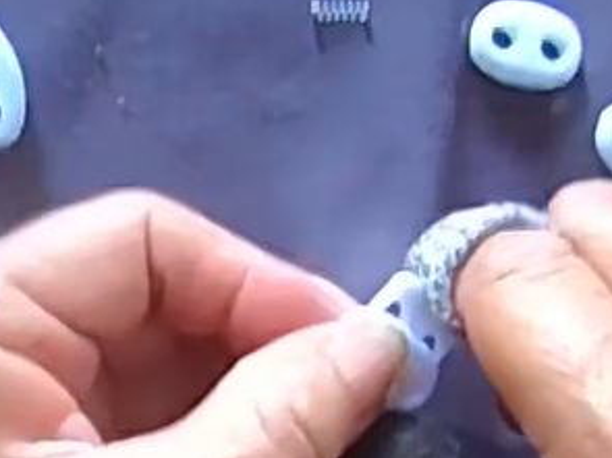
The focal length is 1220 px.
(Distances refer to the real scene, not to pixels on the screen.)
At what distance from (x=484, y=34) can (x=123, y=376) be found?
100 mm

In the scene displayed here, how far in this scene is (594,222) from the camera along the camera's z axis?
0.195 m

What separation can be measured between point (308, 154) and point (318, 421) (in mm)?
73

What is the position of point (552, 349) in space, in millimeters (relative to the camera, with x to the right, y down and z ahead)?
(36, 17, 175)

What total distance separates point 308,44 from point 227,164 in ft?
0.094

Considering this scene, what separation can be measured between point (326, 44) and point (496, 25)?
0.034 meters

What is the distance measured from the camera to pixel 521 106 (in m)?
0.247

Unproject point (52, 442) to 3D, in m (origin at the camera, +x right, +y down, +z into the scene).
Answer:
(-0.038, 0.032, 0.185)

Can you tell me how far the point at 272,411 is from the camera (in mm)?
181

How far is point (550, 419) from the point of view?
17.4 centimetres

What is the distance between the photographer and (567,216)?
199mm

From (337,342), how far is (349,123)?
60mm

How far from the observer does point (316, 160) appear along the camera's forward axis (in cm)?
24.0

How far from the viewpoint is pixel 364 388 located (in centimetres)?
19.3

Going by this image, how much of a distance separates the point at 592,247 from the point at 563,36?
0.065 metres

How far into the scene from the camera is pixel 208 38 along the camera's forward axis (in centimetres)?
24.0

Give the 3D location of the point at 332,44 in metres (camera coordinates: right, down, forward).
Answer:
(0.005, -0.037, 0.241)

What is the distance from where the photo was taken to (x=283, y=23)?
0.241 m
